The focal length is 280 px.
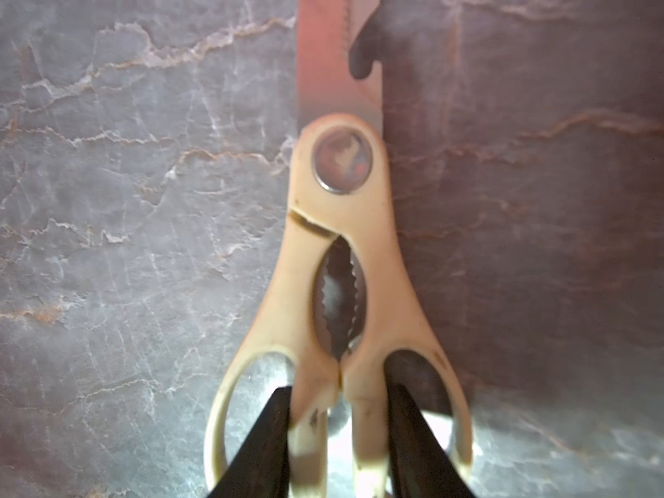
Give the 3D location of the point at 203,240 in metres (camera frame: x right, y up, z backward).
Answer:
(-0.052, 0.004, -0.115)

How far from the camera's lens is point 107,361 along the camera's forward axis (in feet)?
0.466

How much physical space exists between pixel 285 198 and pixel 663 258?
11.1cm

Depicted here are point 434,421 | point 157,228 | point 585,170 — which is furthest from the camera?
point 157,228

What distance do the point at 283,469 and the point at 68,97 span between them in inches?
6.49

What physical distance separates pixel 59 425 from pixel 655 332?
0.878ft

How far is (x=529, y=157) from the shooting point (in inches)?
3.08

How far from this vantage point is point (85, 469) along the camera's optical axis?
0.161 metres

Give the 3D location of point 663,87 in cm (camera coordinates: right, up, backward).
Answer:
(8.3, 3.8, -6.8)

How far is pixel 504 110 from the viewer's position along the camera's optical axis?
0.078 meters

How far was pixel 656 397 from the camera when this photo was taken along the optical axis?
7.8 cm

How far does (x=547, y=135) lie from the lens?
0.076 meters

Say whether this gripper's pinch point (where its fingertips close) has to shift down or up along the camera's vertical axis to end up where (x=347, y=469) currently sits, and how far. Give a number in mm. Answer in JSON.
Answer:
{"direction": "down", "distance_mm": 31}

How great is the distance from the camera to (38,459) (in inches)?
6.81

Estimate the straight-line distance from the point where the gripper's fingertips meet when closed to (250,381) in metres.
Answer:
0.042

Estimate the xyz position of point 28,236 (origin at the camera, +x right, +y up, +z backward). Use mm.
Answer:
(-156, 6, -146)

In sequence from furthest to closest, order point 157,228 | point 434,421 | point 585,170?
point 157,228 > point 434,421 > point 585,170

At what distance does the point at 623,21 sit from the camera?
0.224 ft

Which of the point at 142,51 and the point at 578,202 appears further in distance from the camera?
the point at 142,51

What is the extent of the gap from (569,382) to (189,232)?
0.467 ft

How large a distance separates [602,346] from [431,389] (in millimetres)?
51

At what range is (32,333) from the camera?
0.157 metres

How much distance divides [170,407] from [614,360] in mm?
172

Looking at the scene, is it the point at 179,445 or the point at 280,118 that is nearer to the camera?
the point at 280,118

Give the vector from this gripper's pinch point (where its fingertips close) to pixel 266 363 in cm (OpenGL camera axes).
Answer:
(-2.8, 0.7, -1.6)

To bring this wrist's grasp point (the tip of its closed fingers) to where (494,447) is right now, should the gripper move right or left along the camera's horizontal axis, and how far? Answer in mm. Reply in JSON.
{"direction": "right", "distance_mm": 52}

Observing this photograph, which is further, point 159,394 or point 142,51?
point 159,394
